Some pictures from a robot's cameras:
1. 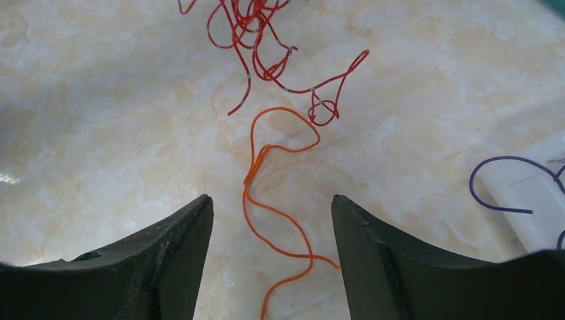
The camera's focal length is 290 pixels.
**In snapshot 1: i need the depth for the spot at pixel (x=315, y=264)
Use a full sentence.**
From where the picture was taken, the spot at pixel (x=315, y=264) is about 7.6 inches away.

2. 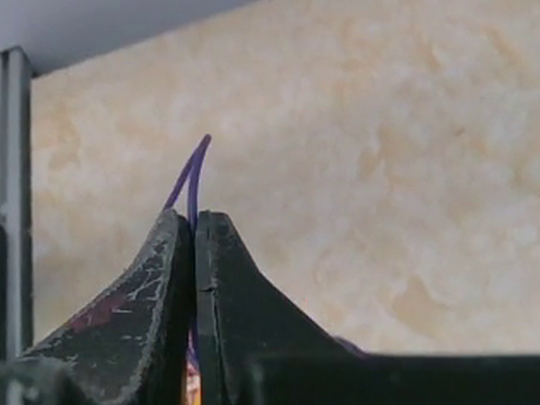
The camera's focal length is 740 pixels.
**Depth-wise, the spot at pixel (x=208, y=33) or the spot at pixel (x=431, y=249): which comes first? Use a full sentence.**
Weighing the spot at pixel (x=208, y=33) against the spot at pixel (x=431, y=249) for camera distance, the nearer is the spot at pixel (x=431, y=249).

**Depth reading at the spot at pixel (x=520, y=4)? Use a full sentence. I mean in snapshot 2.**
By my estimate, the spot at pixel (x=520, y=4) is 22.6 inches from the camera.

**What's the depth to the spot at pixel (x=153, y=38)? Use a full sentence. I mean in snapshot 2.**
Seen from the camera, the spot at pixel (x=153, y=38) lies at a depth of 25.6 inches.

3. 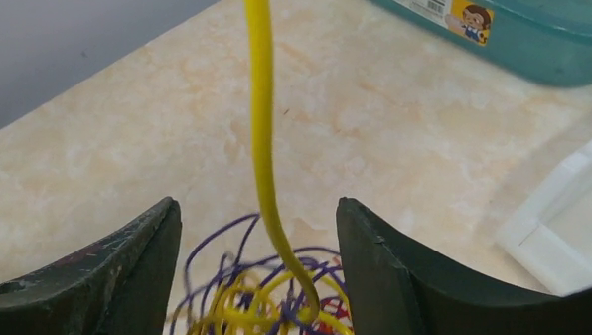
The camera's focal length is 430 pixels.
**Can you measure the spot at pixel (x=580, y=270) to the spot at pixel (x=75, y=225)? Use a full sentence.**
distance from the spot at pixel (x=580, y=270) to the spot at pixel (x=75, y=225) is roughly 14.8 inches

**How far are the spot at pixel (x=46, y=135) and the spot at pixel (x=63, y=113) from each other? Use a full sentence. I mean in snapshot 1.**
In the real scene, the spot at pixel (x=46, y=135) and the spot at pixel (x=63, y=113) are separated by 0.9 inches, point to point.

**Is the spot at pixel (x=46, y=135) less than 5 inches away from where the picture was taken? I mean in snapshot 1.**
No

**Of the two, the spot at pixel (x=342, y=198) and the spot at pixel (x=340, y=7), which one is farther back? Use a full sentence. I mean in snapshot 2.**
Between the spot at pixel (x=342, y=198) and the spot at pixel (x=340, y=7), the greater distance from the camera belongs to the spot at pixel (x=340, y=7).

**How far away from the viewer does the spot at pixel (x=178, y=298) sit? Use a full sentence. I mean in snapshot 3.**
From the lens, the spot at pixel (x=178, y=298) is about 12.7 inches away.

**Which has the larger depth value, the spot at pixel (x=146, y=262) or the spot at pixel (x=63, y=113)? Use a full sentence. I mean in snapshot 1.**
Between the spot at pixel (x=63, y=113) and the spot at pixel (x=146, y=262), the one that lies farther from the camera is the spot at pixel (x=63, y=113).

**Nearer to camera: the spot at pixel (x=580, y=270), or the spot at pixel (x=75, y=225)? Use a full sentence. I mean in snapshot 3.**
Looking at the spot at pixel (x=580, y=270) and the spot at pixel (x=75, y=225), the camera sits closer to the spot at pixel (x=580, y=270).

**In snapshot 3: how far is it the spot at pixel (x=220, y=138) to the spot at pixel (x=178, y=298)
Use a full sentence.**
The spot at pixel (x=178, y=298) lies at a distance from the spot at pixel (x=220, y=138) of about 6.0 inches.

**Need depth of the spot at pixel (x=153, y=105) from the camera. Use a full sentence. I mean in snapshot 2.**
The spot at pixel (x=153, y=105) sits 23.6 inches from the camera.

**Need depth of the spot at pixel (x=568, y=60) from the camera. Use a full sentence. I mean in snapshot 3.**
The distance from the camera to the spot at pixel (x=568, y=60) is 14.0 inches.

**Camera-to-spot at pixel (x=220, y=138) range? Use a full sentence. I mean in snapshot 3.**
The spot at pixel (x=220, y=138) is at a depth of 16.0 inches.

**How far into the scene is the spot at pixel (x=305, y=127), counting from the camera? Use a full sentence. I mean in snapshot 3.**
The estimated depth of the spot at pixel (x=305, y=127) from the camera is 15.8 inches.

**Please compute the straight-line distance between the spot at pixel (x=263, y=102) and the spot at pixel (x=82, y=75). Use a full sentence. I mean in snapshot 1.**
A string stretched from the spot at pixel (x=263, y=102) to the spot at pixel (x=82, y=75) would measure 7.0 inches.

